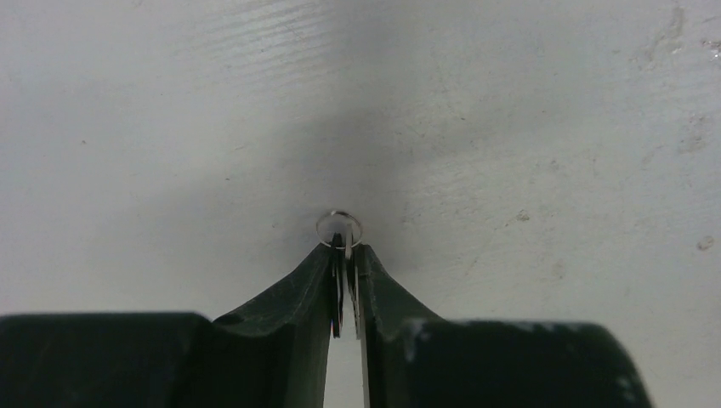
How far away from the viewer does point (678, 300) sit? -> 6.3 inches
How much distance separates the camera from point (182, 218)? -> 5.7 inches
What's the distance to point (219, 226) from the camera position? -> 5.8 inches
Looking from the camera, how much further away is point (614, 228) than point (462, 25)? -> 1.2 inches
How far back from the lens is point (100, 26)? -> 4.6 inches
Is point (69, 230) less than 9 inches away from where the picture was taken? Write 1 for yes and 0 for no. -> 1
